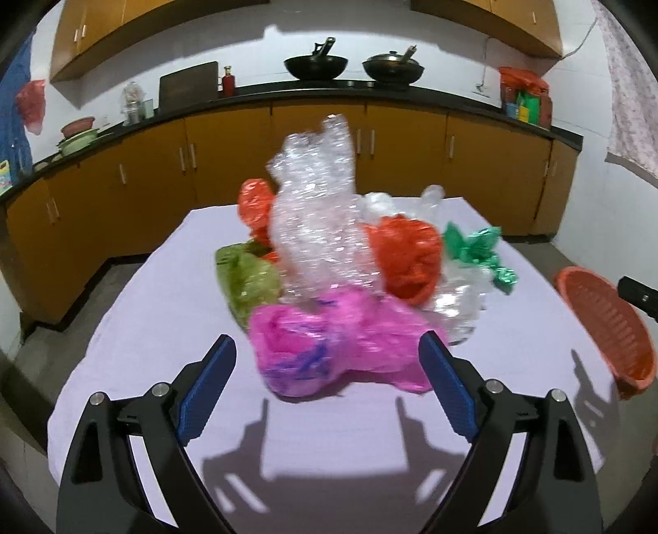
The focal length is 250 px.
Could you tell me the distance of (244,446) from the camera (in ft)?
0.444

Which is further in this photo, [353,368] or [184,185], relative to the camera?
[184,185]

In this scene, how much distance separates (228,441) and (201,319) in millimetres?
133

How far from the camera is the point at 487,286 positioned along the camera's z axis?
0.226 metres

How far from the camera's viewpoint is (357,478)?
0.390ft

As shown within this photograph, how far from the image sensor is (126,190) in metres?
0.940

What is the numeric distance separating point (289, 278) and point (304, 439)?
13.0 centimetres

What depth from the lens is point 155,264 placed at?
311mm

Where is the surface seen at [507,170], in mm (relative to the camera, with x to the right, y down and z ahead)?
(963, -518, 1037)

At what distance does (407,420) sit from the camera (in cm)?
15.2

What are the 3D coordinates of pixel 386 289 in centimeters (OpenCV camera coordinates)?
(4.6, 1.8, 19.5)

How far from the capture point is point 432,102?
84.5 cm

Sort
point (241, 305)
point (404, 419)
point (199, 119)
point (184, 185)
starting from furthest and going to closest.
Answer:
point (184, 185) > point (199, 119) > point (241, 305) > point (404, 419)

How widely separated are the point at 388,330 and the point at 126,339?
0.260m

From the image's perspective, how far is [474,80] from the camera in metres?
1.182

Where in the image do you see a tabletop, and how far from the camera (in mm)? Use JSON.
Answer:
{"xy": [173, 312], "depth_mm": 238}

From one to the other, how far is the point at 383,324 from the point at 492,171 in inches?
51.64

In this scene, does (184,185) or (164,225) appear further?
(164,225)
